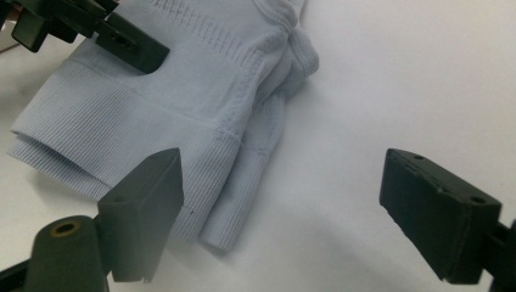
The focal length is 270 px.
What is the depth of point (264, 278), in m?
0.124
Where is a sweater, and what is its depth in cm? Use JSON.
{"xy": [170, 110], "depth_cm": 16.0}
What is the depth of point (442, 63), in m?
0.207
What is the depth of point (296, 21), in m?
0.170
